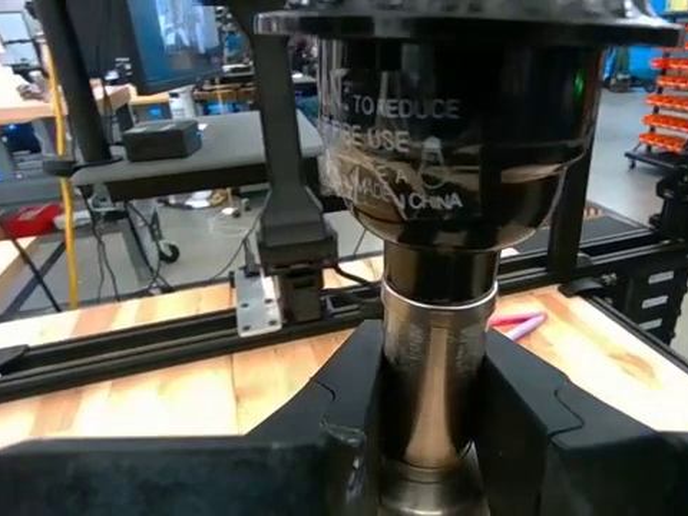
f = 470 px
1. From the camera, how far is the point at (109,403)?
About 0.450 m.
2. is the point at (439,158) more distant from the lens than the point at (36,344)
No.
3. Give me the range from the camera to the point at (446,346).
About 0.077 m.
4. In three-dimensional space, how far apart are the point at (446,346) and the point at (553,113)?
About 0.040 m.
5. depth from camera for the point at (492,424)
About 0.075 m.
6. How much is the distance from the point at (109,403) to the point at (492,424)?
About 0.458 m.
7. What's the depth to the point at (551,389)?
About 0.067 m.
